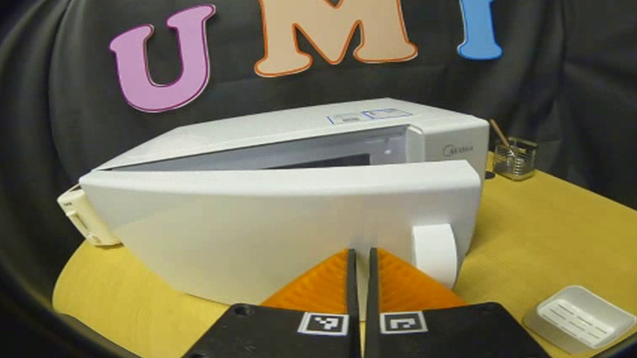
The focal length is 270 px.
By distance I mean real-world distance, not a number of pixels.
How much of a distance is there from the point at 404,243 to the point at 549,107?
2.811 feet

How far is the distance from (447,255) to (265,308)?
0.10m

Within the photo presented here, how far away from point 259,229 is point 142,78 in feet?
1.88

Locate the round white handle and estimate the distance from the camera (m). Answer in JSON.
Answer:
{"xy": [436, 251], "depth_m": 0.131}

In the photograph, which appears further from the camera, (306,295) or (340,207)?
(340,207)

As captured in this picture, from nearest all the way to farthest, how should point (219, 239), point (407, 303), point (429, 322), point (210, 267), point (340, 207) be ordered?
point (429, 322), point (407, 303), point (340, 207), point (219, 239), point (210, 267)

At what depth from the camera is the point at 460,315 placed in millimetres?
70

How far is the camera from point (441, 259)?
12.9 cm

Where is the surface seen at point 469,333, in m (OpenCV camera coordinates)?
(0.042, 0.056, 0.060)

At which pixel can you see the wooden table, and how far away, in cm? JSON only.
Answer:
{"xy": [583, 241], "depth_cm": 24.7}

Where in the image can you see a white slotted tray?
[581,319]

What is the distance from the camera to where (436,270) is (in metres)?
0.13

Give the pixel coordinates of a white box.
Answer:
[82,224]

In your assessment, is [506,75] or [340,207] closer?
[340,207]

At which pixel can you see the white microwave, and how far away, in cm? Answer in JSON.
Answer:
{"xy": [330, 127], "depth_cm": 24.1}

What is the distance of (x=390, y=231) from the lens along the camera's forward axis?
0.484 feet

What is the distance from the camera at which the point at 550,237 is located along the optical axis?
0.28 metres

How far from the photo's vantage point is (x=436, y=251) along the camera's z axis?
13.1 centimetres

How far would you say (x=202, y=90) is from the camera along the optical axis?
52.0 cm

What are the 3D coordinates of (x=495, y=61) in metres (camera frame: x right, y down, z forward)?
(0.469, -0.354, 0.543)

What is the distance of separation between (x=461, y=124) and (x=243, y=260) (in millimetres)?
224

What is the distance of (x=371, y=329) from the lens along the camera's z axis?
0.236 ft
